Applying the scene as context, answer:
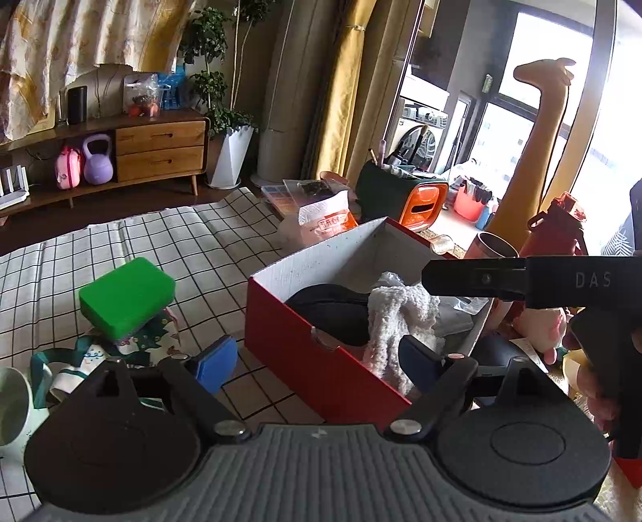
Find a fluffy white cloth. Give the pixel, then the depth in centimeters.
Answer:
(400, 313), 27.2 centimeters

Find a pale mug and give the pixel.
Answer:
(12, 404)

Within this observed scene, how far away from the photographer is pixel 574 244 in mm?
381

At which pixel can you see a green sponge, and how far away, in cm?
(126, 295), 26.9 cm

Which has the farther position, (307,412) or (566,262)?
(307,412)

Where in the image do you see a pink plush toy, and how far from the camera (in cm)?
(538, 330), 40.7 cm

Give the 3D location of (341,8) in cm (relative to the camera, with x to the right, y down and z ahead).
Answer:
(12.8, -140.9, 118.5)

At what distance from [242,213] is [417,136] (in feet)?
5.804

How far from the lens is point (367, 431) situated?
5.8 cm

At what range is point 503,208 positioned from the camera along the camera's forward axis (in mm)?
963

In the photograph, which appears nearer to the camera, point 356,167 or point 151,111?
point 151,111

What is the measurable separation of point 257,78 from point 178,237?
4.918 ft

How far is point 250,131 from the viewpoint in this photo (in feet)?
5.322

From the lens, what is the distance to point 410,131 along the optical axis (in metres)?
1.828

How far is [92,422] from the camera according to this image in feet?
0.161

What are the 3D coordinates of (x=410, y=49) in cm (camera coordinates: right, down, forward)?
(50.9, -120.3, 128.5)

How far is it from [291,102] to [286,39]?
0.391 meters

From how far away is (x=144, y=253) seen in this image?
42.8 cm

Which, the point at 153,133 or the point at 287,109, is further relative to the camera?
the point at 287,109

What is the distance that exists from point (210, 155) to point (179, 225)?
1.248 meters

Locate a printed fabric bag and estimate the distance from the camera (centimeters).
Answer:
(148,337), 28.4 centimeters

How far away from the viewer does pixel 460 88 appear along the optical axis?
1.973 metres

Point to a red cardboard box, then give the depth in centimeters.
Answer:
[321, 361], 25.5 centimeters
